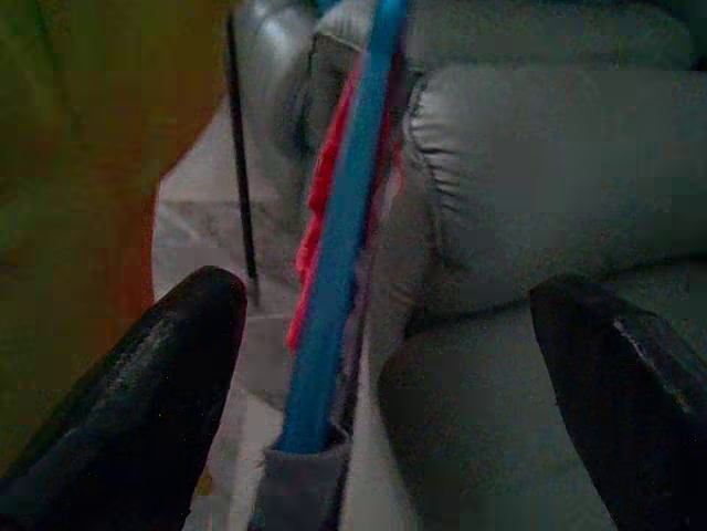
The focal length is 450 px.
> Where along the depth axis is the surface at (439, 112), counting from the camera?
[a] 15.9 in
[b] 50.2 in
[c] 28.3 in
a
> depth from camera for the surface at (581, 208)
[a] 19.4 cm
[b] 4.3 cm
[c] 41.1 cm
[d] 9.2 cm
c
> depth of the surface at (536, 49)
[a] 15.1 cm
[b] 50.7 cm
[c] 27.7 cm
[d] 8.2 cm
b
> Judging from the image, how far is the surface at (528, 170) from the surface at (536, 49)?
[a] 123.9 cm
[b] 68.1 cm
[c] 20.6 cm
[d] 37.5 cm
c
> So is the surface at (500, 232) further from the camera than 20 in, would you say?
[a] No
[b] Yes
a
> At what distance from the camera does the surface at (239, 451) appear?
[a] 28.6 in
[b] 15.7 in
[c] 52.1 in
a
